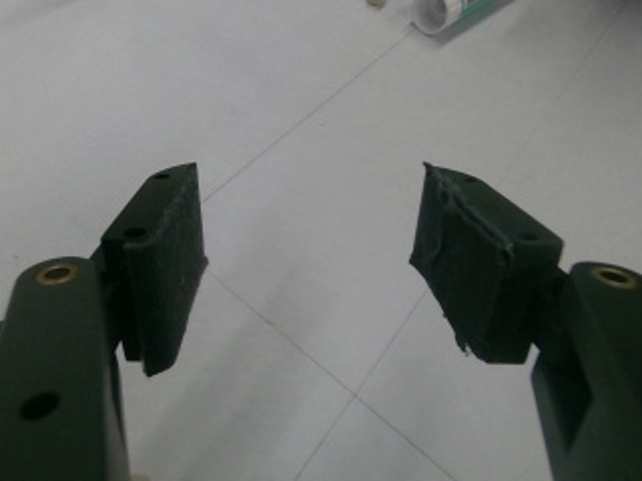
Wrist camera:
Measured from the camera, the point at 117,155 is 179mm away.
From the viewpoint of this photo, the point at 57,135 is 178mm away.
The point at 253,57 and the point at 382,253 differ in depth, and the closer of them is the point at 382,253.
